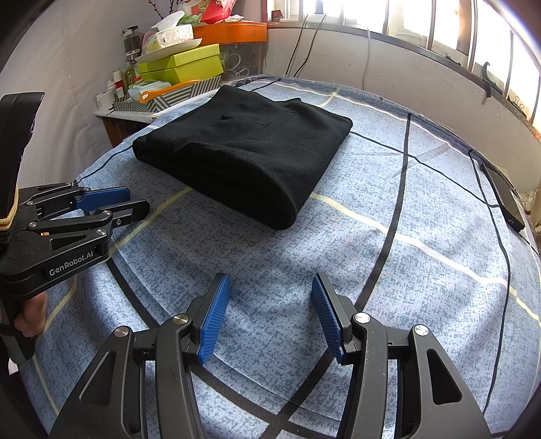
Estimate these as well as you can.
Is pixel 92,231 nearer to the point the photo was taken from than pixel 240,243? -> Yes.
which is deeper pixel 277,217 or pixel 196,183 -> pixel 196,183
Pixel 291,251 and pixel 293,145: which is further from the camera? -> pixel 293,145
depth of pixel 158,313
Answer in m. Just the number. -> 0.108
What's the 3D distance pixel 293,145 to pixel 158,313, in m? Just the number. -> 0.168
